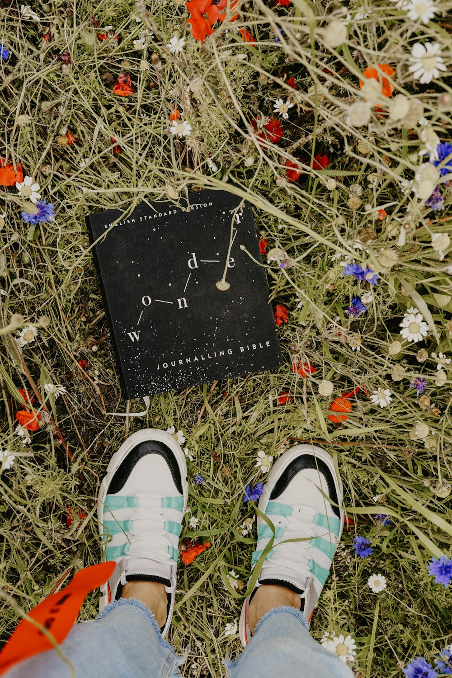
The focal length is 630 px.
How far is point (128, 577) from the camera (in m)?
0.71
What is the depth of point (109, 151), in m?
0.69
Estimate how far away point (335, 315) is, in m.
0.69
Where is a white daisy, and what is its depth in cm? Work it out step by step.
Position in the image: (426, 62)
Edges: (423, 84), (428, 42)
Apparent size = sqrt((428 - 423)^2 + (84 - 42)^2) = 42 px
True size: about 3.3 cm
Distance from the camera = focal length * true size / apparent size = 630 * 3.3 / 42 = 49.5 cm
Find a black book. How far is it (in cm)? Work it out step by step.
Position in the image: (184, 292)
Edges: (157, 203), (212, 379)
Apparent size = sqrt((212 - 157)^2 + (379 - 203)^2) = 184 px
True size: about 20.0 cm
Distance from the camera = focal length * true size / apparent size = 630 * 20.0 / 184 = 68.5 cm
